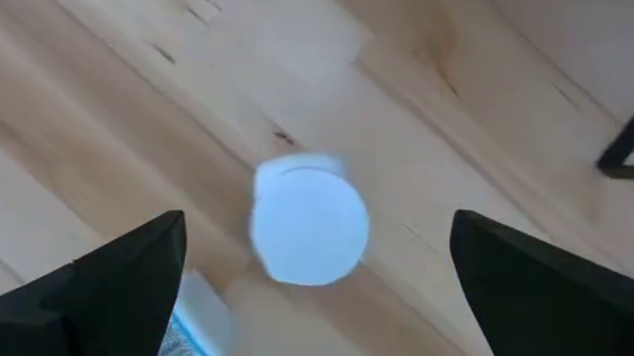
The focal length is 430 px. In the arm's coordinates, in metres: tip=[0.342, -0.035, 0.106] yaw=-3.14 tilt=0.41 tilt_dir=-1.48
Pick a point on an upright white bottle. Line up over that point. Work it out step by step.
Upright white bottle: pixel (308, 219)
Spot straight below the gripper: (313, 217)
Offset right in the image ≈ -0.001 m
Offset up in the image ≈ -0.001 m
Image right, in the arm's axes = (cos(yaw), sin(yaw)) = (cos(-3.14), sin(-3.14)) = (-1.000, -0.002)
Image up, in the arm's axes = (-sin(yaw), cos(yaw)) = (0.002, -1.000)
Move = offset right × image right + offset up × image up = -0.001 × (-1.000, -0.002) + (-0.001) × (0.002, -1.000) = (0.001, 0.001) m
Goal = tip + move = (0.342, -0.035) + (0.001, 0.001) = (0.343, -0.034) m
Distance to move = √(0.001² + 0.001²) = 0.001 m
Already lined up (within 0.02 m)? 0.001 < 0.02, so yes
